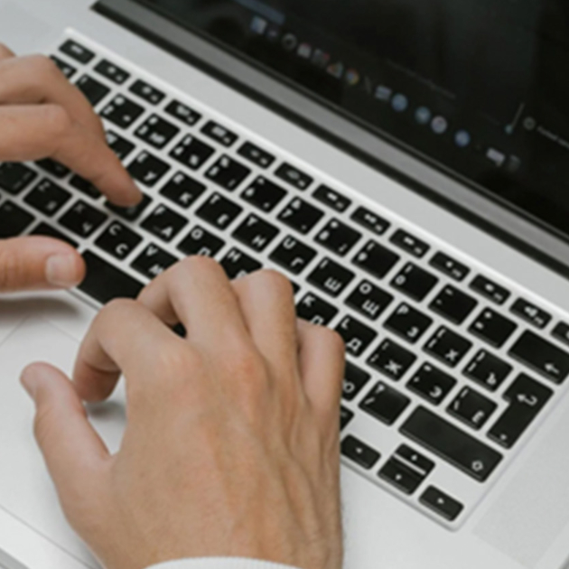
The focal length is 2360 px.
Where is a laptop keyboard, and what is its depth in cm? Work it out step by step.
Location: (340, 274)
Edge pixels: (53, 57), (536, 420)
Size in pixels = √((536 - 53)² + (420 - 57)²) = 604 px
Physical size ≈ 26.2 cm
Depth = focal length × physical size / size in pixels = 2360 × 26.2 / 604 = 102.4 cm
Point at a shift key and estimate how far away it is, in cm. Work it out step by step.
Location: (452, 443)
Edge pixels: (405, 419), (494, 469)
Size in pixels = √((494 - 405)² + (469 - 419)²) = 102 px
Physical size ≈ 4.2 cm
Depth = focal length × physical size / size in pixels = 2360 × 4.2 / 102 = 97.2 cm
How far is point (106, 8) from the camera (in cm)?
111.5
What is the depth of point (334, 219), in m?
1.039
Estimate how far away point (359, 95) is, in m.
1.060
